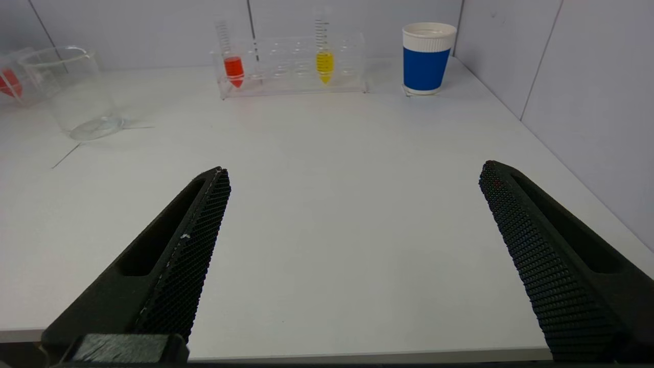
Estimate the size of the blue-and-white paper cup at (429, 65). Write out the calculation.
Actual size ≈ 10.9 cm
Opposite edges: (429, 22), (429, 94)
Size in the image = 94 − 22 = 72 px
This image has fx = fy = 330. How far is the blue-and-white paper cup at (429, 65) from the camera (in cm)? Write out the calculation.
Distance = focal length × actual size / size in the image = 330 × 10.9 / 72 = 50.0 cm
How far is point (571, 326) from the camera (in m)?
0.077
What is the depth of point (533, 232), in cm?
9.1
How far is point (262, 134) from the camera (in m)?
0.441
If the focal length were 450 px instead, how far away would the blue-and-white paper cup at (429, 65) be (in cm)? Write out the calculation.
Distance = focal length × actual size / size in the image = 450 × 10.9 / 72 = 68.1 cm
